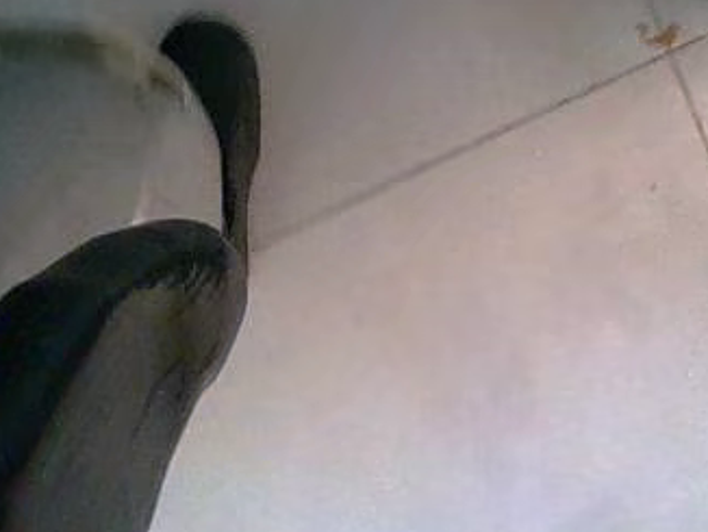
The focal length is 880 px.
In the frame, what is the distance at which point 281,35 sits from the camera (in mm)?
610

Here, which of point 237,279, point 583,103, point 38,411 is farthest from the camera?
point 583,103

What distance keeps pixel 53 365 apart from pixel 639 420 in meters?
0.632

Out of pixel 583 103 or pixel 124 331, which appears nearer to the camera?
pixel 124 331

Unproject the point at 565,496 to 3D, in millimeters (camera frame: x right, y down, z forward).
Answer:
(158, 170, 656)

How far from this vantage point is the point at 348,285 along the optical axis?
2.060 feet

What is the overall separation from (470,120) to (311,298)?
0.557ft

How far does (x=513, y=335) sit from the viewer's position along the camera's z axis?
0.635 metres

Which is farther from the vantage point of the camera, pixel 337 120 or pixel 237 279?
pixel 337 120

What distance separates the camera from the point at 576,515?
65.9 centimetres

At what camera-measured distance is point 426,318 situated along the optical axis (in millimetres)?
631

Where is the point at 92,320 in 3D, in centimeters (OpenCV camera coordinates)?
(-2.1, 0.4, 7.2)

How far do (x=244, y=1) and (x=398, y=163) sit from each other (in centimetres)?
15.6

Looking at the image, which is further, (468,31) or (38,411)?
(468,31)

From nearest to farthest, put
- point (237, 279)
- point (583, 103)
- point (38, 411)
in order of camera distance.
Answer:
point (38, 411) < point (237, 279) < point (583, 103)

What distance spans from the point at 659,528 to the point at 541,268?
0.721 feet

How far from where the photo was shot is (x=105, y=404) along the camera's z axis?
0.241ft

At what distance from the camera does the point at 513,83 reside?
617 millimetres

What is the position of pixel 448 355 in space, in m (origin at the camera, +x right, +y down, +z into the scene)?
(0.068, 0.063, 0.636)

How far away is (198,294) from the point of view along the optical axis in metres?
0.094

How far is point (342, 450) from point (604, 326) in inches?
8.36

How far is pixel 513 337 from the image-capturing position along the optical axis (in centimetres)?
63.5

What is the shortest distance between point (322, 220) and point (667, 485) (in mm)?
324
